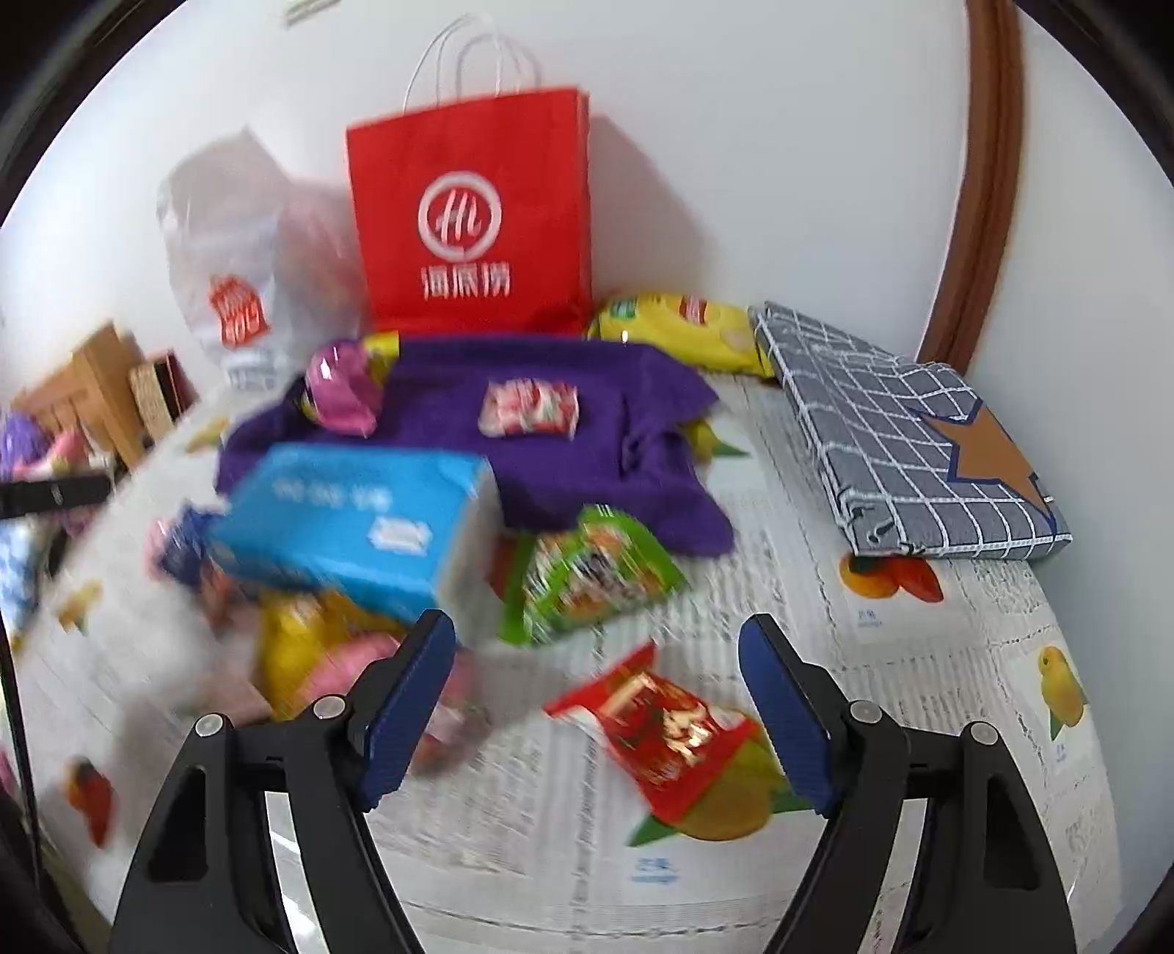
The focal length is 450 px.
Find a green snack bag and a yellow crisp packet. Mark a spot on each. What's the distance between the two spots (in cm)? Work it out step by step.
Green snack bag: pixel (605, 568), depth ≈ 19.7 cm
Yellow crisp packet: pixel (706, 336), depth ≈ 41.4 cm
Offset across the image ≈ 21.6 cm
Depth offset = 41.4 - 19.7 = 21.7 cm
Total distance = sqrt(offset across the image^2 + depth offset^2) = sqrt(21.6^2 + 21.7^2) = 30.6 cm
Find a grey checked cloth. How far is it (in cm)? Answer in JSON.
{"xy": [907, 488], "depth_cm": 26.0}
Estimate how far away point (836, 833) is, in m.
0.044
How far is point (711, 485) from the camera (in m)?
0.296
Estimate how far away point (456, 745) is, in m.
0.169
